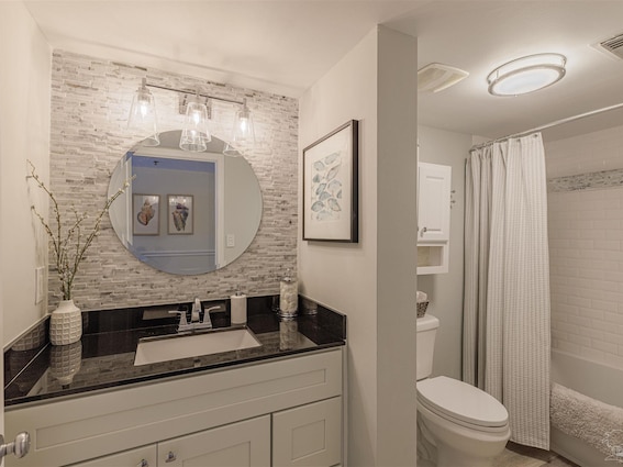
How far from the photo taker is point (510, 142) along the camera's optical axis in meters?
2.16

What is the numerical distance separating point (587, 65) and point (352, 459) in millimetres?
2233

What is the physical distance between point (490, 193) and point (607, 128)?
107 cm

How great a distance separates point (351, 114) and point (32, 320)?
1577mm

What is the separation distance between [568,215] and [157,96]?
127 inches

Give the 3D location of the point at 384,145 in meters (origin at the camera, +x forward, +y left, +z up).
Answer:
(1.24, -0.30, 0.36)

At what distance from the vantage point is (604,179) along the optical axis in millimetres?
2390

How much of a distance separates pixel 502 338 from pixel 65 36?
302cm

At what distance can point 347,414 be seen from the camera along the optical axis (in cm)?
140

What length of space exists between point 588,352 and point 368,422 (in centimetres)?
231

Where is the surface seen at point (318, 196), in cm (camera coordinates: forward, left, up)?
(164, -4, 20)

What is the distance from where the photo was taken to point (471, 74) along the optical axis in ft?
5.21

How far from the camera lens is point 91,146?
1.46 metres

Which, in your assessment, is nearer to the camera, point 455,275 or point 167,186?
point 167,186

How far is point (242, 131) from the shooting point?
171cm

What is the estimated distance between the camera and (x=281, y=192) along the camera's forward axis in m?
1.89

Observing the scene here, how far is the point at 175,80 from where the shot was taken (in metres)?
1.63

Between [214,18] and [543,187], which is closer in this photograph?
[214,18]

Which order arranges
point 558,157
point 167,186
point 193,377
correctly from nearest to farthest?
point 193,377 < point 167,186 < point 558,157

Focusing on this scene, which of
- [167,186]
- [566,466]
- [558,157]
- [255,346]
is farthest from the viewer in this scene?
[558,157]

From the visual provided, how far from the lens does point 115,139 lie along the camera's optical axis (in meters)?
1.51

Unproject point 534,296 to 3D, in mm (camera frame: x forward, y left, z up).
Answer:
(2017, -1485, -417)
